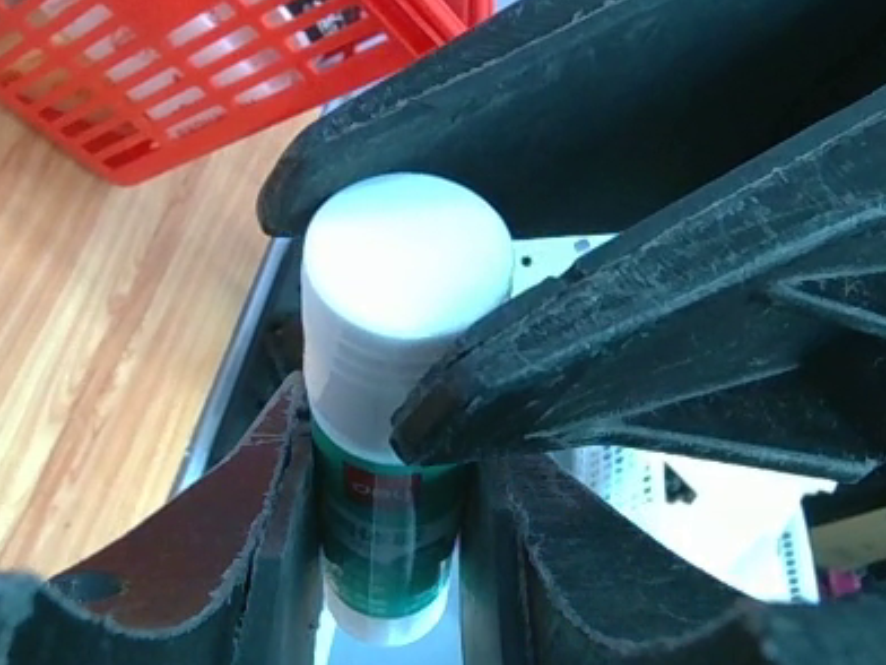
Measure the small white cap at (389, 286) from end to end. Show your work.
Physical span ≈ 2.7 cm
Edge pixels: (309, 405), (458, 186)
Span in pixels = √((458 - 309)² + (405 - 186)²) = 265 px
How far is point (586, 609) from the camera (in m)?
0.07
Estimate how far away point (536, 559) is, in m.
0.08
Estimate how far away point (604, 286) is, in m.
0.08
